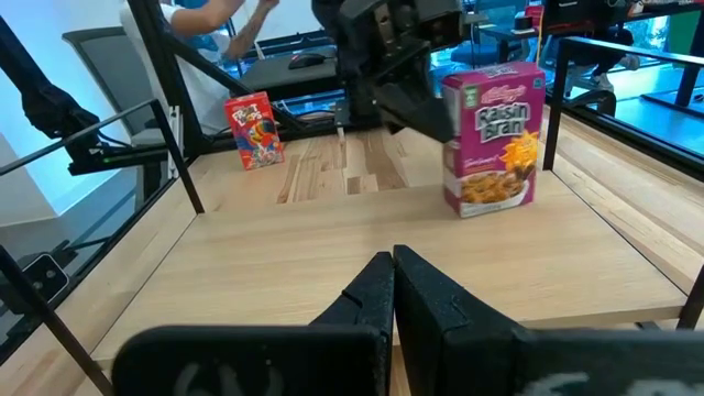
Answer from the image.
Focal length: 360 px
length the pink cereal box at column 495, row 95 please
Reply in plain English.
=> 0.127 m.
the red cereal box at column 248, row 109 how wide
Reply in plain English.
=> About 0.069 m across.
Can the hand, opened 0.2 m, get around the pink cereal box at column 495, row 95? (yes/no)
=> Yes.
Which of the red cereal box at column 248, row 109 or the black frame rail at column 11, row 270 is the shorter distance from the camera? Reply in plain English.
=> Looks like the black frame rail.
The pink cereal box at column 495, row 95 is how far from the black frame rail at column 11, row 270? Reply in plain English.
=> Estimated: 0.362 m.
